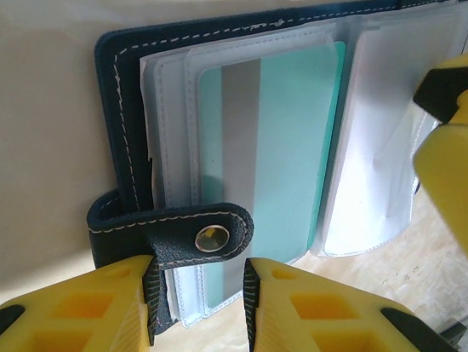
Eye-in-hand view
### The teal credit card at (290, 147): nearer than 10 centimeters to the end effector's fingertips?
yes

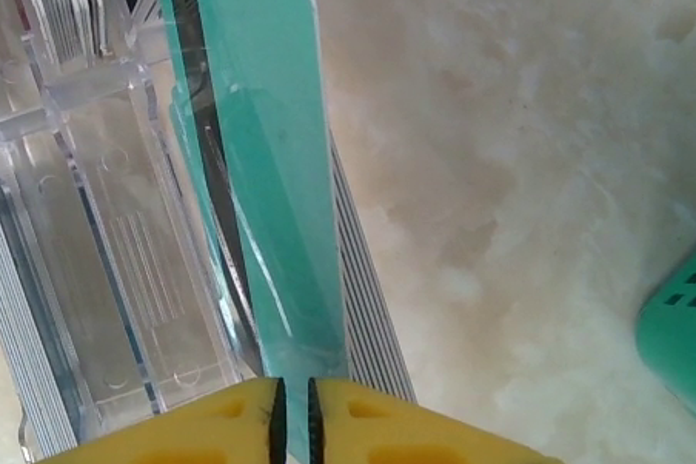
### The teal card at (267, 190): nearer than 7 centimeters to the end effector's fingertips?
yes

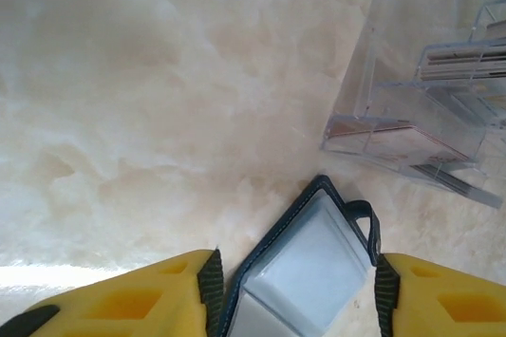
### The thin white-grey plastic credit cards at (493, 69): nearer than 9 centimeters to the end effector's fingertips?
no

